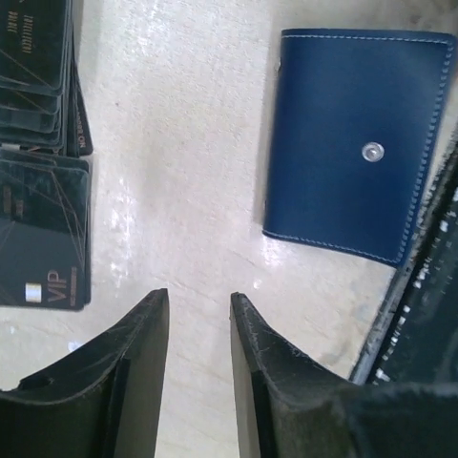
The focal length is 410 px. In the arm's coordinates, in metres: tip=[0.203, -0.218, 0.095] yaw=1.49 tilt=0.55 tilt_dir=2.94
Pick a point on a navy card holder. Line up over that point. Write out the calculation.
Navy card holder: at (364, 78)
Spot straight below the gripper: (193, 228)
Error right in the image ≈ 0.076 m
Error up in the image ≈ 0.079 m
Image right, in the arm's axes = (cos(yaw), sin(yaw)) = (cos(1.49), sin(1.49)) = (0.081, 0.997)
Image up, in the arm's axes = (-sin(yaw), cos(yaw)) = (-0.997, 0.081)
Move = error right × image right + error up × image up = 0.076 × (0.081, 0.997) + 0.079 × (-0.997, 0.081) = (-0.073, 0.082) m
Target = tip + move = (0.203, -0.218) + (-0.073, 0.082) = (0.130, -0.136) m
Distance to move = √((-0.073)² + 0.082²) = 0.110 m
Lined up to begin with (within 0.02 m)? 0.110 ≥ 0.02, so no
